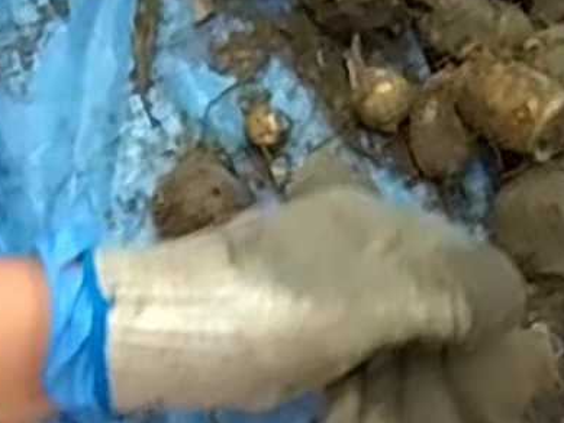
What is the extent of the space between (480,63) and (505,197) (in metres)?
0.056

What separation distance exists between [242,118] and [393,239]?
0.512 feet

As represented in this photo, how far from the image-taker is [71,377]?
36.0 cm

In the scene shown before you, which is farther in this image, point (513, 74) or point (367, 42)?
point (367, 42)

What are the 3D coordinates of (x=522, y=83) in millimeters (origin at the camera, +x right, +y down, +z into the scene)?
(96, -51, 453)

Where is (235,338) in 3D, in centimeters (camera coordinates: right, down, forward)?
(-1.5, 4.0, 35.5)

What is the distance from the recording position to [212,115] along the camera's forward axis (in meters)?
0.514

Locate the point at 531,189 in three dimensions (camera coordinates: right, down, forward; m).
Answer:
(0.101, -0.009, 0.461)

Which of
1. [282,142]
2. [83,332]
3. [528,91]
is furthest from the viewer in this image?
[282,142]

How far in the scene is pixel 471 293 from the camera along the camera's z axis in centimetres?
35.7

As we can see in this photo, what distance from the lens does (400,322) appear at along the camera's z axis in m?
0.357

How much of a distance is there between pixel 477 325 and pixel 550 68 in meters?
0.159

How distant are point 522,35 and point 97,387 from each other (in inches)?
9.53

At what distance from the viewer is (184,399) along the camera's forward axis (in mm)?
373

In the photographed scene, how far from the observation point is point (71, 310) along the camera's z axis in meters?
0.352

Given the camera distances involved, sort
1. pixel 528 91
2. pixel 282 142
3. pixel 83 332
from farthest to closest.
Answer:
pixel 282 142, pixel 528 91, pixel 83 332

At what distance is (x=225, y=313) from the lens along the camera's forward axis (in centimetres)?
35.6

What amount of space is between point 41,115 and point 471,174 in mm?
195

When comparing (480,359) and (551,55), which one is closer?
(480,359)

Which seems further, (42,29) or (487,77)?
(42,29)

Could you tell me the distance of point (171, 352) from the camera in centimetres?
35.9

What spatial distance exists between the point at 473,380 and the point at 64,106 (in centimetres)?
24.1

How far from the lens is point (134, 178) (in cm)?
50.9
